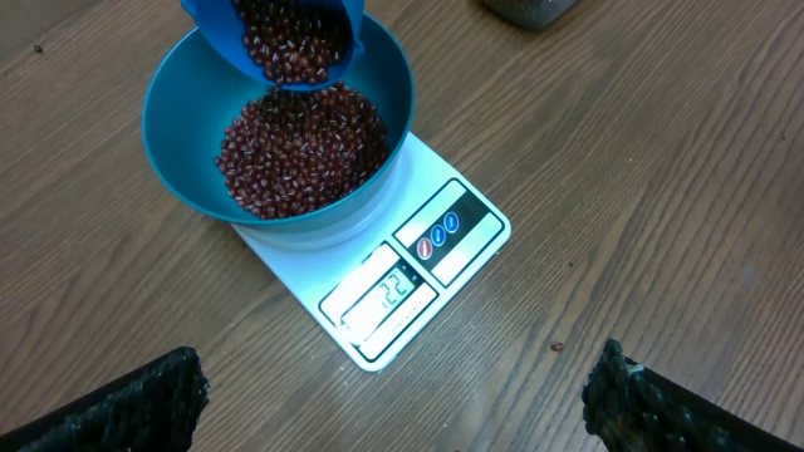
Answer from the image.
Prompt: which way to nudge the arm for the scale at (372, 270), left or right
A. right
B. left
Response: B

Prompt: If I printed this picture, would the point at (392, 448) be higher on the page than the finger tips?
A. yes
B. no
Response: B

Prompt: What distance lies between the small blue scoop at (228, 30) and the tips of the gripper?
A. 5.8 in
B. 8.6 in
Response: B

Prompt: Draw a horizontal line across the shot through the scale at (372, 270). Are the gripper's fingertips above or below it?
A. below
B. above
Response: A

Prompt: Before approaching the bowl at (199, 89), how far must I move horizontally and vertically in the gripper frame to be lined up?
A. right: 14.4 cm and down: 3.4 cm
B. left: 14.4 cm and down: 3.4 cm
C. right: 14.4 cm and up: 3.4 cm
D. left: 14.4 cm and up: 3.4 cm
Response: D

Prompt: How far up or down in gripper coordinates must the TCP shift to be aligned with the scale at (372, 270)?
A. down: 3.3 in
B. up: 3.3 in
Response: A

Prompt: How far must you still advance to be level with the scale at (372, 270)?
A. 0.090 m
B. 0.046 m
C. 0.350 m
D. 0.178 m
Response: D

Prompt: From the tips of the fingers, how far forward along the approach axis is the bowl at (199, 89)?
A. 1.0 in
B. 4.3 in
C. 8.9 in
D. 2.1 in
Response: C

